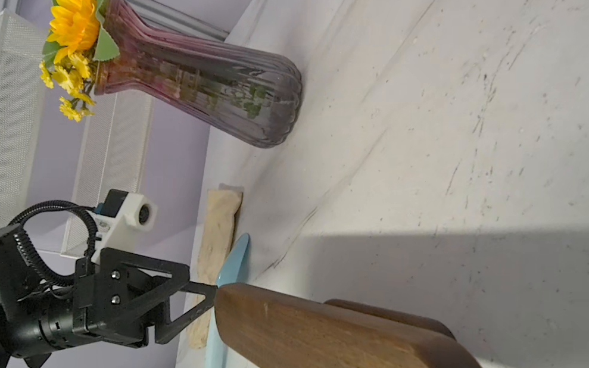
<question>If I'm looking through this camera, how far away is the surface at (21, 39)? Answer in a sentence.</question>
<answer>The range from the camera to the surface at (21, 39) is 627 mm.</answer>
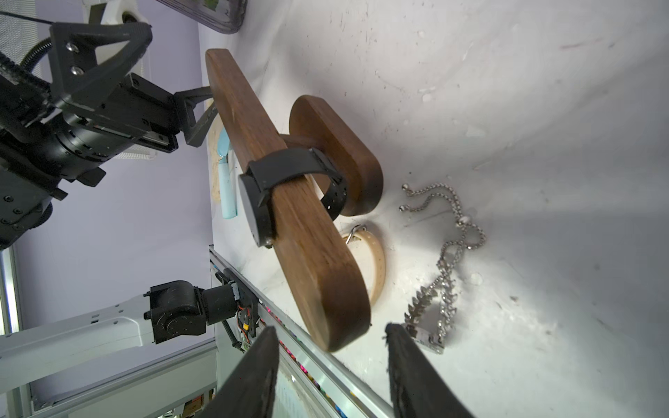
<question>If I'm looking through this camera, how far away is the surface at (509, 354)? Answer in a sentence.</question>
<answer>The range from the camera to the surface at (509, 354) is 117 mm.</answer>
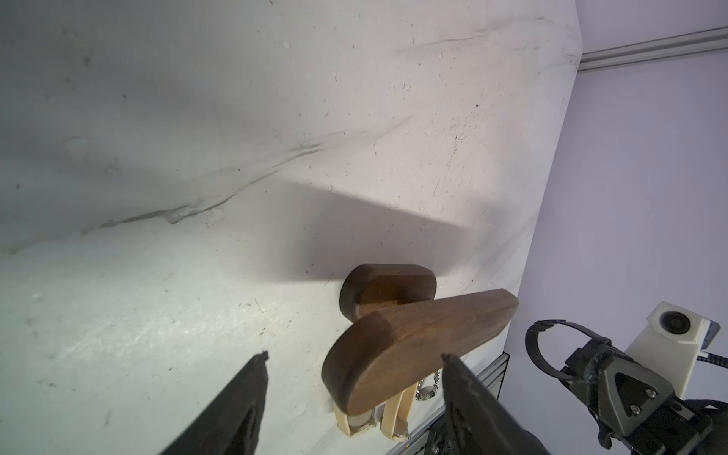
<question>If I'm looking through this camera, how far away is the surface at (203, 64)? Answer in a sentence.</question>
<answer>The range from the camera to the surface at (203, 64) is 121 mm.</answer>
